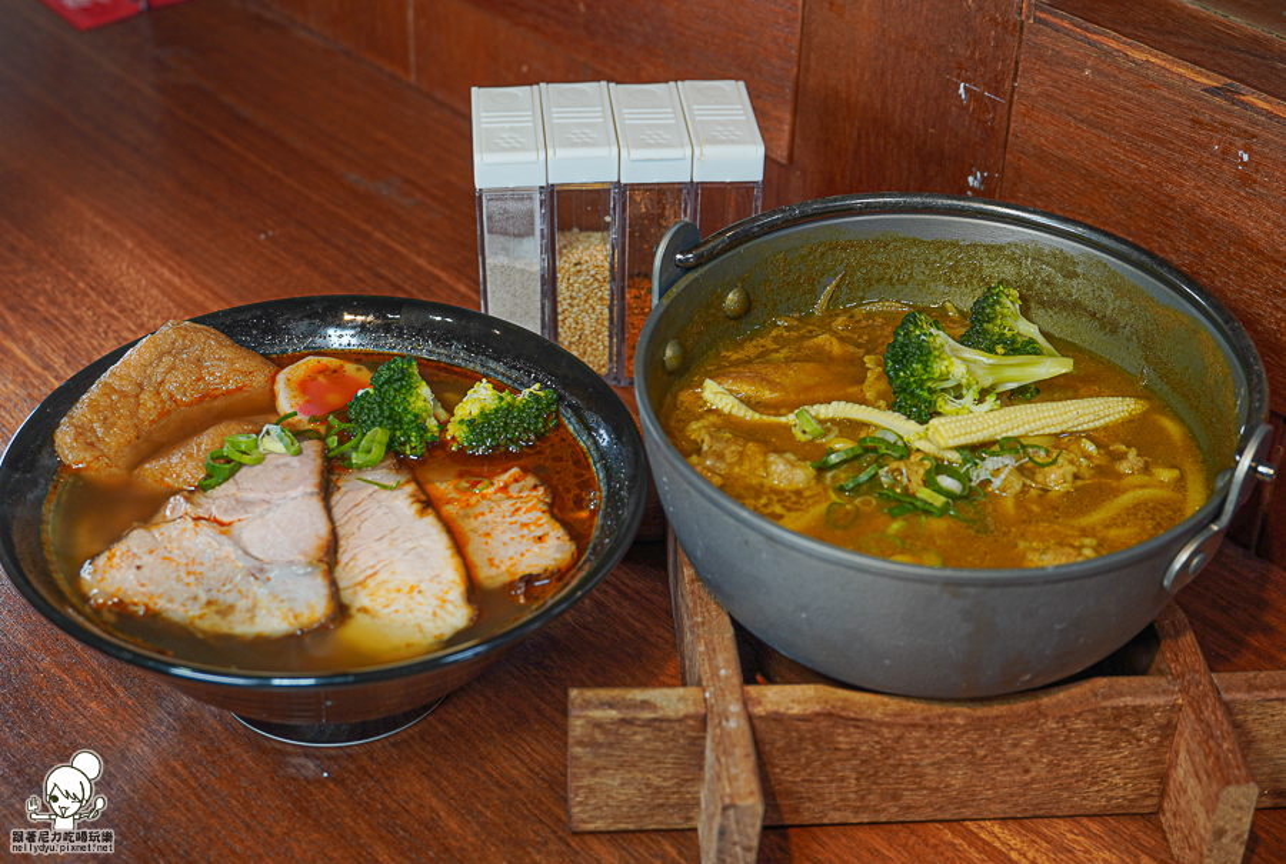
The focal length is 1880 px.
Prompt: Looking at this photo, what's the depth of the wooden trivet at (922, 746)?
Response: Close to 537 mm.

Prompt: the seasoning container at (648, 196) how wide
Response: Best guess: 26 mm.

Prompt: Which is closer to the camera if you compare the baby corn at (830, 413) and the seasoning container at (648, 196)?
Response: Should be the baby corn.

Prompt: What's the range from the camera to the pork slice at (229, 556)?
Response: Close to 557 mm.

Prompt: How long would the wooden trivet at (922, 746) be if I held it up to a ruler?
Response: I'd put the wooden trivet at (922, 746) at 204 mm.

